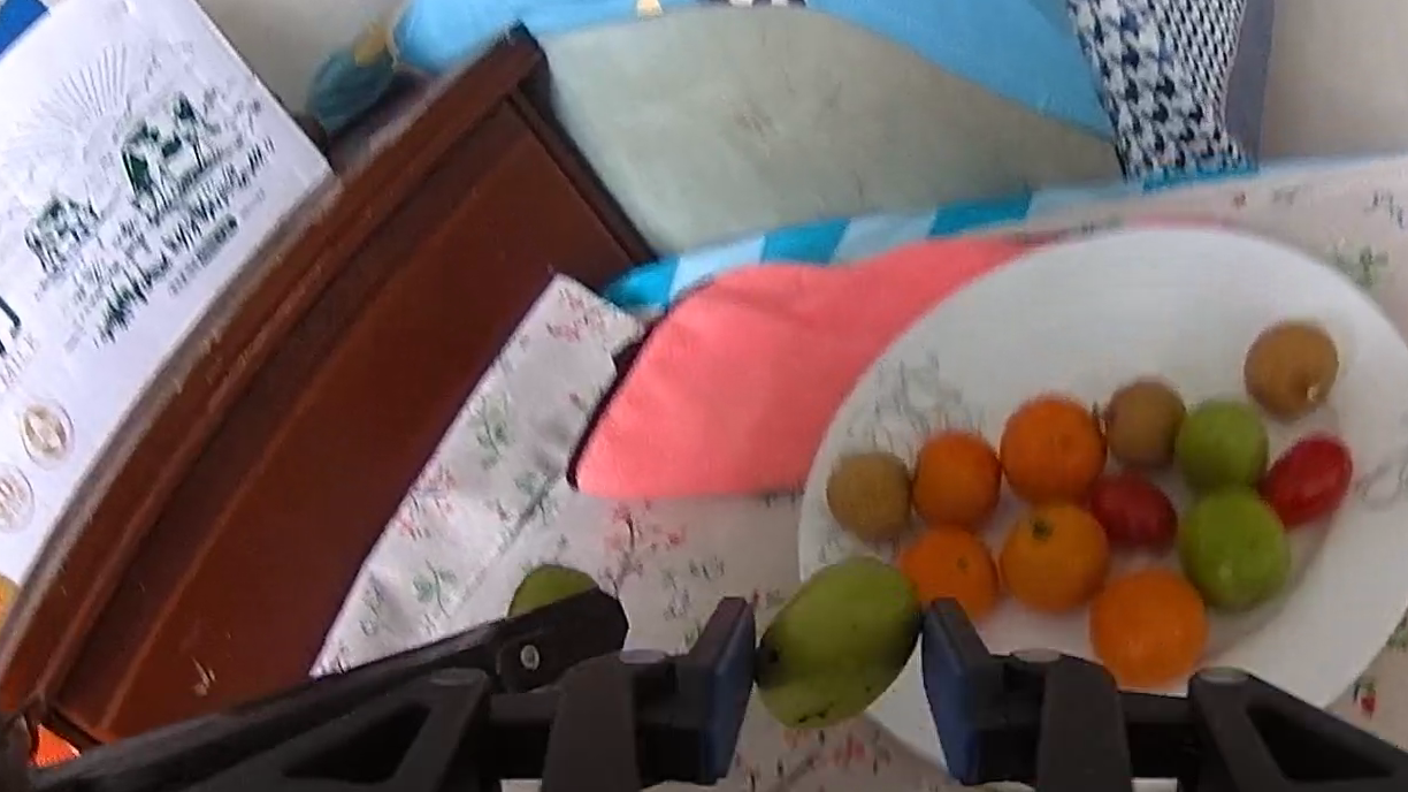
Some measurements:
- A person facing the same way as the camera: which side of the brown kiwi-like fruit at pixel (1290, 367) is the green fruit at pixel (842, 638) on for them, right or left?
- Left
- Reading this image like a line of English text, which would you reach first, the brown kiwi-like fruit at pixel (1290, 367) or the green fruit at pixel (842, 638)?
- The green fruit
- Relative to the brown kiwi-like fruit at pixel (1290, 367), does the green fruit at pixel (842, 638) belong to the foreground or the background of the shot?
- The foreground
